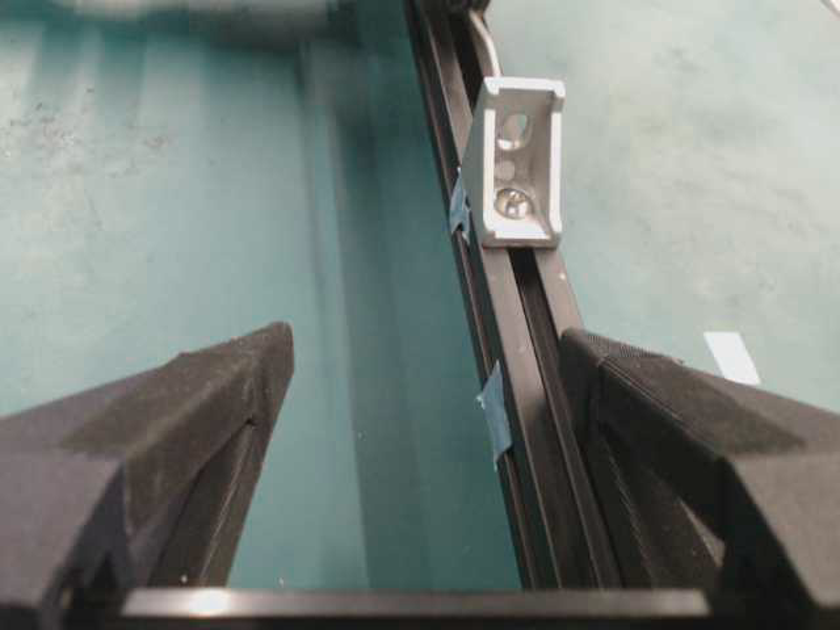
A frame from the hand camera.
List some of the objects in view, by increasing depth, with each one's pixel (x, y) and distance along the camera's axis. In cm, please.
1. blue tape piece: [491, 399], 17.9 cm
2. black aluminum extrusion rail: [519, 303], 18.3 cm
3. silver metal corner bracket: [511, 167], 20.3 cm
4. blue tape piece: [460, 209], 21.0 cm
5. white tape piece: [734, 361], 23.1 cm

